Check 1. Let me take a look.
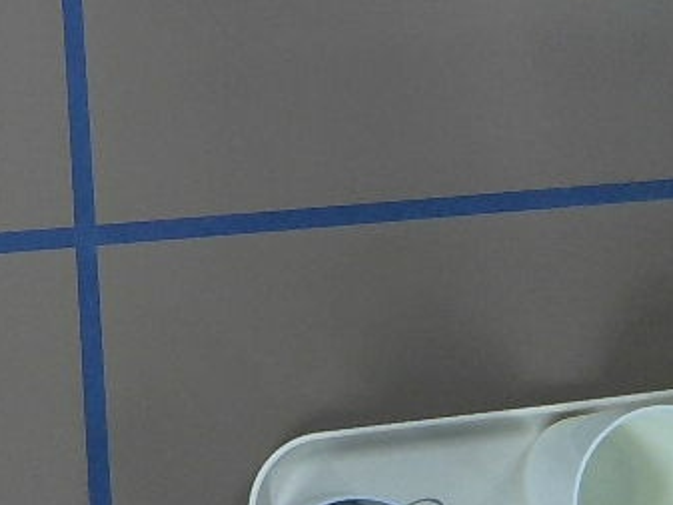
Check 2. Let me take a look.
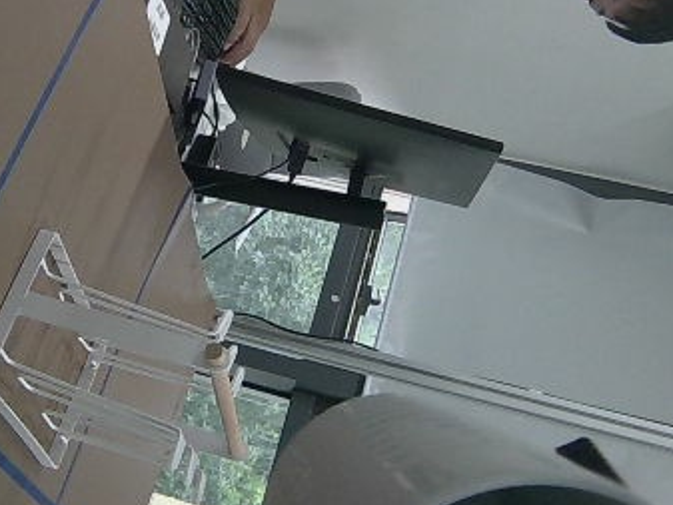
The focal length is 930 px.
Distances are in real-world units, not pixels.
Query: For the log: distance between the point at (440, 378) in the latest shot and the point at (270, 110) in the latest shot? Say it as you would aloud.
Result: Twenty inches
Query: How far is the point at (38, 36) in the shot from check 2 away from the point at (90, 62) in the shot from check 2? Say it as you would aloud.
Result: Four inches
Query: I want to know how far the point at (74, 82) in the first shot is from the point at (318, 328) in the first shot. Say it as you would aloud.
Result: Seven inches
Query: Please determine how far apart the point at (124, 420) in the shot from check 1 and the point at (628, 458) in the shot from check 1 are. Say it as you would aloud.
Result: Nine inches
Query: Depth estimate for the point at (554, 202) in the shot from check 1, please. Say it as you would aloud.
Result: Nineteen inches
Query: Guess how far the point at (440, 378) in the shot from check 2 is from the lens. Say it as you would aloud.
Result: Fifty-five inches
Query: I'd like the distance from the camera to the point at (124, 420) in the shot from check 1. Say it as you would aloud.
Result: Seventeen inches
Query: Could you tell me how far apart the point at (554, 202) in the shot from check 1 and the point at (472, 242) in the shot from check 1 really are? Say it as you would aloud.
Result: Two inches
